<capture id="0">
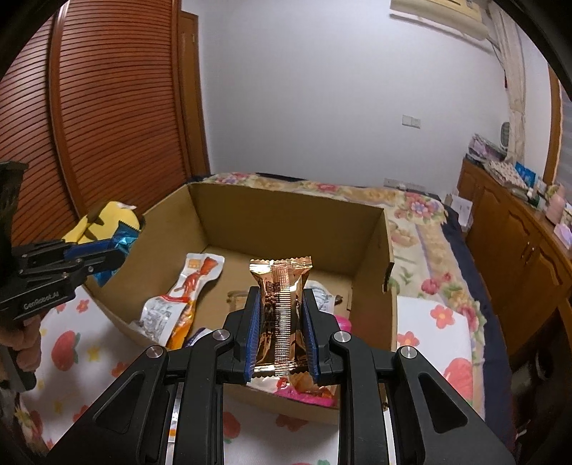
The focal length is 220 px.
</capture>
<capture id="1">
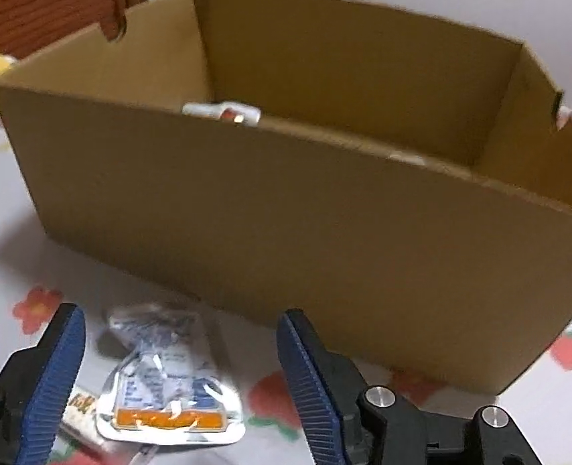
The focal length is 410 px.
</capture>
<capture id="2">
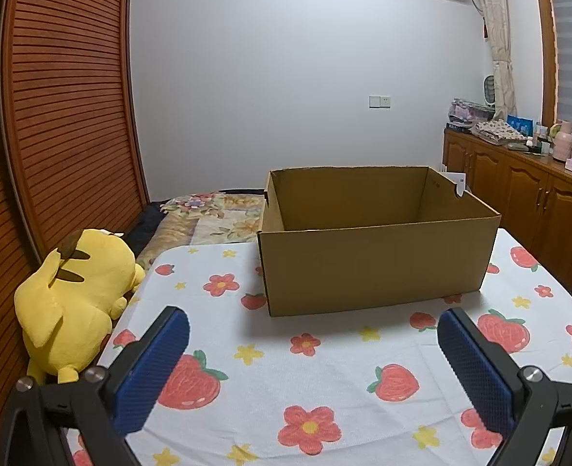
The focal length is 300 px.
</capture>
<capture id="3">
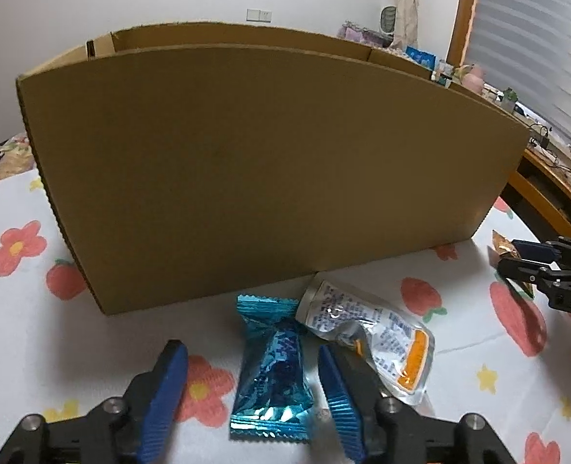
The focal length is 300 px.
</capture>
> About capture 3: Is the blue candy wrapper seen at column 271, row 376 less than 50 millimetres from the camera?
no
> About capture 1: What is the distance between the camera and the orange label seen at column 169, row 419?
It's about 165 millimetres away.
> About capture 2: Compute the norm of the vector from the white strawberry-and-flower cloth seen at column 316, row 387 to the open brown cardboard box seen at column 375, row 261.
Approximately 154 millimetres.
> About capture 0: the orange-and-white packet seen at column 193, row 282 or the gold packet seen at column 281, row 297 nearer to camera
That would be the gold packet.
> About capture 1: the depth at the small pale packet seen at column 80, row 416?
Around 154 millimetres.
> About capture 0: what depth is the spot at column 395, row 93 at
It's about 1339 millimetres away.
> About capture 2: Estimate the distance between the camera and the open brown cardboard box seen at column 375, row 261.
That's 328 millimetres.
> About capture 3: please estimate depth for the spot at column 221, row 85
Maybe 80 millimetres.
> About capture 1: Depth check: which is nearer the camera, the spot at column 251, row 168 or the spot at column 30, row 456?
Looks like the spot at column 30, row 456.
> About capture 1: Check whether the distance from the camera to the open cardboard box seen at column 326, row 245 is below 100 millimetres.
no
